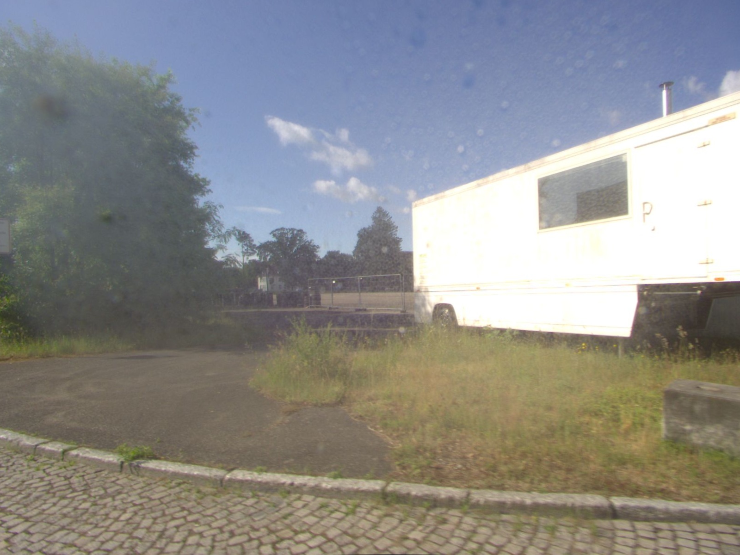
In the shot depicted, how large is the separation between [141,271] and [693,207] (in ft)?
40.9

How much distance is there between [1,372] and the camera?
8.02m

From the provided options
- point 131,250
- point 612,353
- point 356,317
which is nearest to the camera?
point 612,353

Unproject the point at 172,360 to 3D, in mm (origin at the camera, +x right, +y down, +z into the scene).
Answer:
(-3876, 1572, 9076)

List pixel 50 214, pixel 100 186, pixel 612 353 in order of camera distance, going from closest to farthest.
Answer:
pixel 612 353 → pixel 50 214 → pixel 100 186

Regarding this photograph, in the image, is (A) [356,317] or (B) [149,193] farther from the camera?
(A) [356,317]

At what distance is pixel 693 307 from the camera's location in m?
8.42

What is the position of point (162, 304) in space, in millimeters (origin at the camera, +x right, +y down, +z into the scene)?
(-5752, 723, 12887)

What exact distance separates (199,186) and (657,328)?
19648 millimetres

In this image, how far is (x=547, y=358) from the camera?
284 inches

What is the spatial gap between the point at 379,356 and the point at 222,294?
26.3 feet

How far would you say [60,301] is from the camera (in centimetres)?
1291

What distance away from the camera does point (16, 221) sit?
42.2 ft

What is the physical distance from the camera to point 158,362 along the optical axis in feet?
29.0

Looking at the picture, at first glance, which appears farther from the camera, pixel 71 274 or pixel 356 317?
pixel 356 317

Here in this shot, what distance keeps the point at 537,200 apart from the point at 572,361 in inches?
130

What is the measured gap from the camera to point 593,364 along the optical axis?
677 cm

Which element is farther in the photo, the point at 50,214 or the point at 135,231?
the point at 135,231

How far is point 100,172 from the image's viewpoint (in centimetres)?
1230

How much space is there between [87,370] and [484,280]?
796cm

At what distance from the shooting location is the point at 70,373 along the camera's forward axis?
7793mm

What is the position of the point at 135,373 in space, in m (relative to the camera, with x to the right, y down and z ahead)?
(-3.91, 1.55, 7.72)

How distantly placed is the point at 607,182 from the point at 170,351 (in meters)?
10.4
